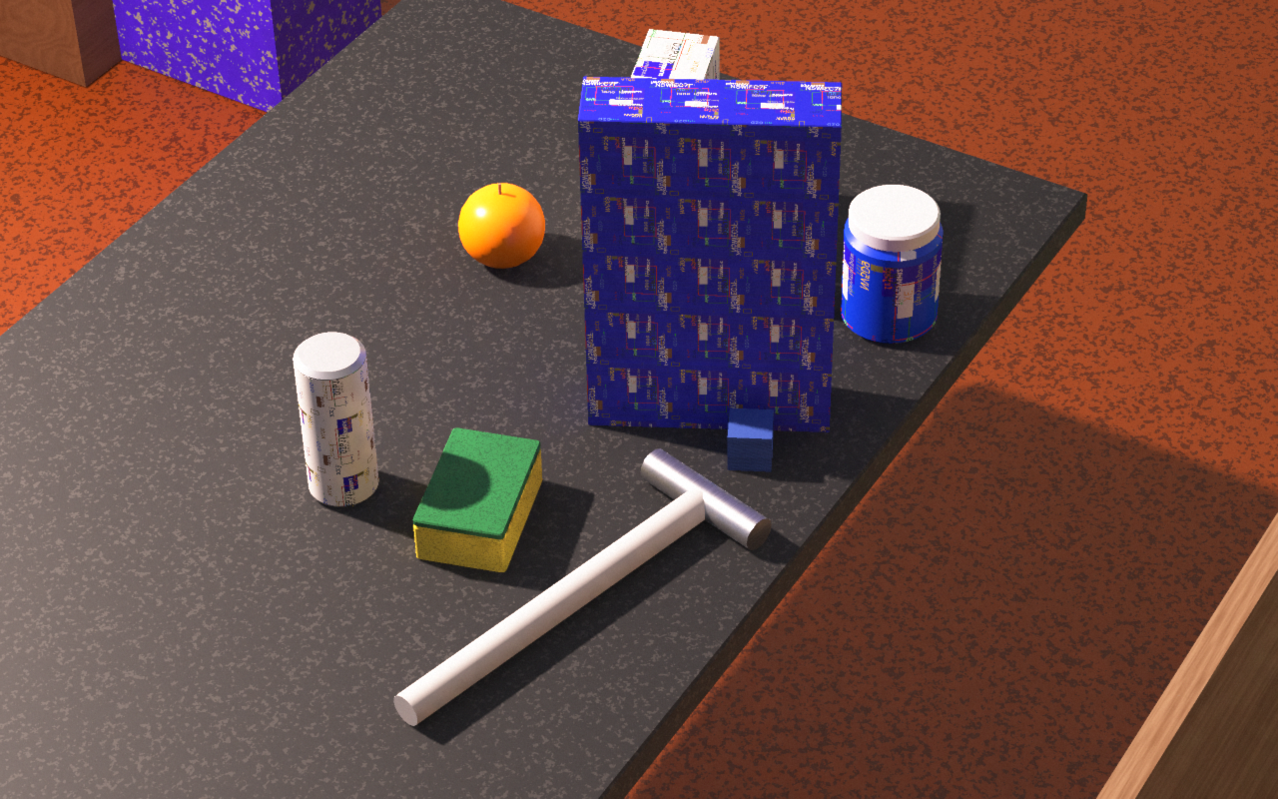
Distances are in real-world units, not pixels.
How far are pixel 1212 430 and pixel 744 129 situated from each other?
4.387 ft

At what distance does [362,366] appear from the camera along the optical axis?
2082 millimetres

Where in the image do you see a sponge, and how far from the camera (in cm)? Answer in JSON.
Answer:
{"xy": [478, 499], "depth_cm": 210.1}

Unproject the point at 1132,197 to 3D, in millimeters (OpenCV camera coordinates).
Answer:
(611, -250, 3545)

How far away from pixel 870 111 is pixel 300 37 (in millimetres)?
737

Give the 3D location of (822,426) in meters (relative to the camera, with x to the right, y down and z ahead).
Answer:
(0.141, 0.021, 2.208)

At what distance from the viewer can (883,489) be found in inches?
124.05

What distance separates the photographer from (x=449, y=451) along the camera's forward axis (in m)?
2.141

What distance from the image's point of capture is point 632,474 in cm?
217.9

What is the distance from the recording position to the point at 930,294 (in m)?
2.267

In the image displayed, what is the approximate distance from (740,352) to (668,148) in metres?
0.195

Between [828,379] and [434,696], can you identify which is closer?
[434,696]

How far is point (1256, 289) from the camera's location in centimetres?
340.6

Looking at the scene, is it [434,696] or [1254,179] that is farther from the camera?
[1254,179]

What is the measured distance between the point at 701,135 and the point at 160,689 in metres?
0.547

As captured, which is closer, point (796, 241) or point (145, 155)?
point (796, 241)

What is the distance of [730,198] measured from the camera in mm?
2069

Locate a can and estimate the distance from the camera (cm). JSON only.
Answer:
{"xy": [336, 418], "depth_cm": 209.3}

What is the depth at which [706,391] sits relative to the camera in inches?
86.25
